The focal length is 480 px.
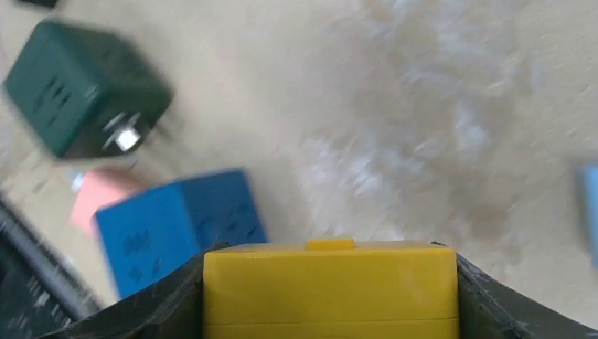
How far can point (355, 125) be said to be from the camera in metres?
0.246

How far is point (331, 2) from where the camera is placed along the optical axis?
0.807 ft

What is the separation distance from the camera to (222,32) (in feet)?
0.907

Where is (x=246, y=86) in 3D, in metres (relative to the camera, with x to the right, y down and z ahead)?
(-0.029, -0.046, 0.273)

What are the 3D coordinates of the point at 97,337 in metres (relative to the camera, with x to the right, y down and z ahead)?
(-0.031, 0.026, 0.077)

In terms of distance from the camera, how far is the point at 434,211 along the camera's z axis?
232mm

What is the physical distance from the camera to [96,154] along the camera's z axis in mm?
281

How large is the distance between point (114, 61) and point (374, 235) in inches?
6.68

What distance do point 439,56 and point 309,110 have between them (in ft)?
0.240

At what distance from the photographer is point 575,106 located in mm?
200

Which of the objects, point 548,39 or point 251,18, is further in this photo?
point 251,18

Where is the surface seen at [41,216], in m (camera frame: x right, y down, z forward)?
(-0.183, 0.034, 0.357)

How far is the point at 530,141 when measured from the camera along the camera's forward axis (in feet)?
0.689

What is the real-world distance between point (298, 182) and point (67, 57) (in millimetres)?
133

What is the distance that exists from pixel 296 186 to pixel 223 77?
7.5cm

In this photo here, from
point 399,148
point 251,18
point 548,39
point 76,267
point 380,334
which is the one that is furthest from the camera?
point 76,267

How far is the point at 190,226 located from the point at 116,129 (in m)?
0.086

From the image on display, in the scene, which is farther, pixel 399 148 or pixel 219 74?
pixel 219 74

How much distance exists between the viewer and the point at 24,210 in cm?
36.4

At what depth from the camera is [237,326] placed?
103 mm

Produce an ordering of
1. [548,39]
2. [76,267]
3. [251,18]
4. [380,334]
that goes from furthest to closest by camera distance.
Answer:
[76,267] > [251,18] > [548,39] > [380,334]

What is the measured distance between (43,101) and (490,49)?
0.226m

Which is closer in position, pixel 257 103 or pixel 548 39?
pixel 548 39
